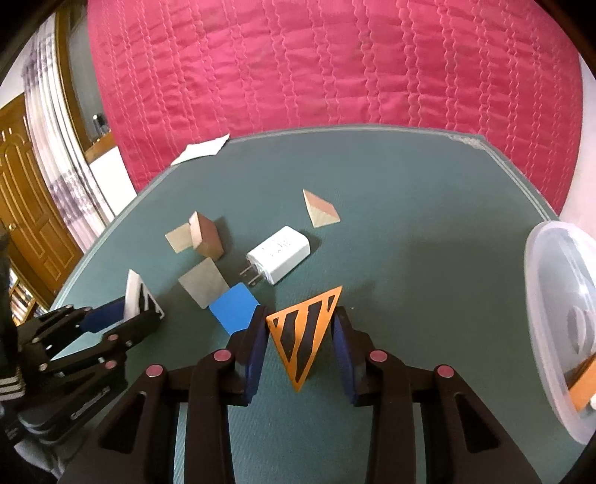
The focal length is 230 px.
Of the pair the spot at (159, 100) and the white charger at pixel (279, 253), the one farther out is the spot at (159, 100).
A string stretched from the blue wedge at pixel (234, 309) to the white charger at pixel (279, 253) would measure 0.05 m.
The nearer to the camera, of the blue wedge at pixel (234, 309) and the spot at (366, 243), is the blue wedge at pixel (234, 309).
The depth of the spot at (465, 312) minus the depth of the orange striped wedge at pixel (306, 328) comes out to 0.02 m.
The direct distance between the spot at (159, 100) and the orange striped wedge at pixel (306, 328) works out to 0.77 m.
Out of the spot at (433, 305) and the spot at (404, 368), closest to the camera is the spot at (404, 368).
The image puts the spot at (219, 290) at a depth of 0.18 m.
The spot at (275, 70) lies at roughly 0.42 m from the camera.
